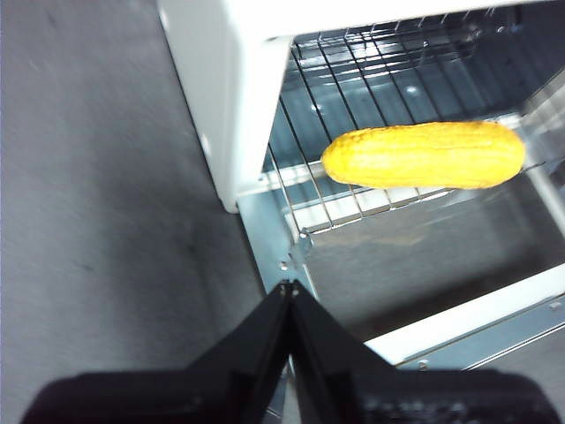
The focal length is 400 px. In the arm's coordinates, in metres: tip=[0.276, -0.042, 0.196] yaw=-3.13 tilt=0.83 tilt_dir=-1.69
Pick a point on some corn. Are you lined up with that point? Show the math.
Corn: at (457, 155)
Where the gripper would land if lowered straight down: (256, 368)
Gap right in the picture ≈ 0.121 m
Gap up in the picture ≈ 0.121 m
Picture right, in the arm's axes = (cos(yaw), sin(yaw)) = (cos(-3.13), sin(-3.13)) = (-1.000, -0.012)
Picture up, in the arm's axes = (-sin(yaw), cos(yaw)) = (0.012, -1.000)
Move = gap right × picture right + gap up × picture up = 0.121 × (-1.000, -0.012) + 0.121 × (0.012, -1.000) = (-0.120, -0.122) m
Target = tip + move = (0.276, -0.042) + (-0.120, -0.122) = (0.156, -0.164) m
Length of the move = √((-0.120)² + (-0.122)²) = 0.171 m
Lined up (within 0.02 m)? 0.171 ≥ 0.02, so no
